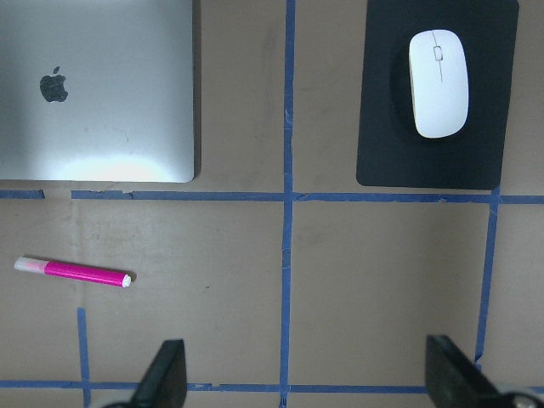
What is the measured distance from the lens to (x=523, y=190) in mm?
455

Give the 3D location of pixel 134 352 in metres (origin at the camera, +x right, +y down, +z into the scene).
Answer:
(-0.171, 0.183, 0.486)

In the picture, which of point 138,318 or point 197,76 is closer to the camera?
point 197,76

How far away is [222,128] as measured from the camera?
44.4 centimetres

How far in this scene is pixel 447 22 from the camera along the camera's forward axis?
0.426m

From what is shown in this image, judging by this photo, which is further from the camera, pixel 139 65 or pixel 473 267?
pixel 473 267

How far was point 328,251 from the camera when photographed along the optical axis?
46.6 centimetres

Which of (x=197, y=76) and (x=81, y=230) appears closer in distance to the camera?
(x=197, y=76)

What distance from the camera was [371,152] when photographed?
448 millimetres

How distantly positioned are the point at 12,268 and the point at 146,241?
0.167 meters

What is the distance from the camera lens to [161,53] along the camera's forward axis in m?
0.427

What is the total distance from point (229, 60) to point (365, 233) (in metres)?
0.249

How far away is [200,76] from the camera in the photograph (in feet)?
1.424

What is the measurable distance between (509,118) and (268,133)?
0.271 meters

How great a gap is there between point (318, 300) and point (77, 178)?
312mm

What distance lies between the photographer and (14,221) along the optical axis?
0.461 metres

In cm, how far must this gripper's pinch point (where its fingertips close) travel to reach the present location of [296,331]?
33.6

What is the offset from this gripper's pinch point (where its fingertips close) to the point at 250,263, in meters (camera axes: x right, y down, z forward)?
(-0.040, 0.013, 0.308)

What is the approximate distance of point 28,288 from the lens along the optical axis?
47.4cm

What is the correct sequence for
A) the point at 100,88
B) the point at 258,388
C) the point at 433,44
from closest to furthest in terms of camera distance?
the point at 433,44 → the point at 100,88 → the point at 258,388

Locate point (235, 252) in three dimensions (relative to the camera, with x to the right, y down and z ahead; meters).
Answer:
(-0.046, 0.057, 0.466)

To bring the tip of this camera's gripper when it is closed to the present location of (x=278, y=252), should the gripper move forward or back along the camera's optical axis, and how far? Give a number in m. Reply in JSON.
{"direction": "forward", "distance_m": 0.306}

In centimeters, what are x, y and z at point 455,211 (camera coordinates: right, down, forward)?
(21.0, 0.8, 45.8)

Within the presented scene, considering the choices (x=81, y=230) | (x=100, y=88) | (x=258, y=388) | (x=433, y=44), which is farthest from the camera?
(x=258, y=388)

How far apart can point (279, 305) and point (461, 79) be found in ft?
1.050

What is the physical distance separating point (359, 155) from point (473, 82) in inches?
5.75

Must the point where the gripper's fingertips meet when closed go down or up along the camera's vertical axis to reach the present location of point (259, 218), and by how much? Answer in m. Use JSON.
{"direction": "up", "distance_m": 0.040}
